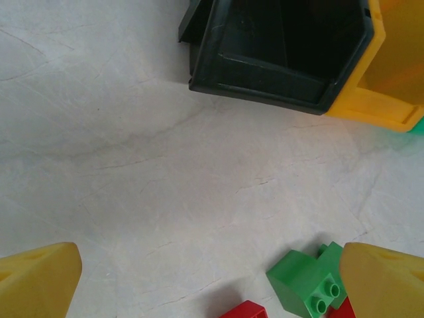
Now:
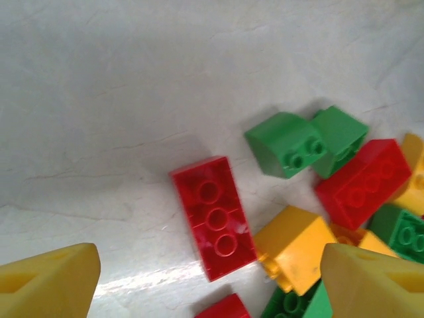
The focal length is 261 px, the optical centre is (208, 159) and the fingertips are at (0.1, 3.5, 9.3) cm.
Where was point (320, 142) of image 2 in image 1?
[335, 285]
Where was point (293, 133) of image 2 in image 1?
[311, 276]
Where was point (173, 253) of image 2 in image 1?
out of view
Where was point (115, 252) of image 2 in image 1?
out of view
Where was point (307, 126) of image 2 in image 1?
[320, 267]
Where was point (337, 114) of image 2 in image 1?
[338, 250]
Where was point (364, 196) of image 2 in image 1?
out of view
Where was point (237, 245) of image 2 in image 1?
out of view
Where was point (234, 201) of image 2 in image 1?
out of view
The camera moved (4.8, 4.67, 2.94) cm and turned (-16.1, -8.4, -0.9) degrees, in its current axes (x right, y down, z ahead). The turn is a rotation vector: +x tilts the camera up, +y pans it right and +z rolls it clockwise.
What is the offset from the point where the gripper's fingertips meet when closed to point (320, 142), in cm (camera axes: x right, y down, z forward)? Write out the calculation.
Same point in image 1: (335, 285)
Lens distortion: small
Without the rotation = (335, 285) rotated by (16.1, 8.4, 0.9) degrees = (370, 212)
Disparity in y = 212 - 142 = 70 px
Pixels from centre = 212 - 159 = 53 px
Depth = (focal length * move down - pixels from centre * move ahead) / disparity = (261 * 4.67 - 53 * 2.94) / 70 = (1218.87 - 155.82) / 70 = 1063.05 / 70 = 15.2 cm
Right of the camera = (x - centre x) * depth / focal length = (320 - 208) * 15.2 / 261 = 6.5 cm
Down from the camera = (y - centre y) * depth / focal length = (142 - 159) * 15.2 / 261 = -1.0 cm
Offset = (right, down, depth) - fingertips = (6.5, -1.0, 15.2) - (0.1, 3.5, 9.3) = (6.4, -4.5, 5.9) cm
Between the fingers? no
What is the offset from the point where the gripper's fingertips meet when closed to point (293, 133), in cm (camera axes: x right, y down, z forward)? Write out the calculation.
Same point in image 1: (311, 276)
Lens distortion: small
Without the rotation = (311, 276) rotated by (16.1, 8.4, 0.9) degrees = (346, 202)
Disparity in y = 202 - 133 = 69 px
Pixels from centre = 202 - 159 = 43 px
Depth = (focal length * move down - pixels from centre * move ahead) / disparity = (261 * 4.67 - 43 * 2.94) / 69 = (1218.87 - 126.42) / 69 = 1092.45 / 69 = 15.8 cm
Right of the camera = (x - centre x) * depth / focal length = (293 - 208) * 15.8 / 261 = 5.1 cm
Down from the camera = (y - centre y) * depth / focal length = (133 - 159) * 15.8 / 261 = -1.6 cm
Offset = (right, down, depth) - fingertips = (5.1, -1.6, 15.8) - (0.1, 3.5, 9.3) = (5.0, -5.1, 6.5) cm
Between the fingers? no
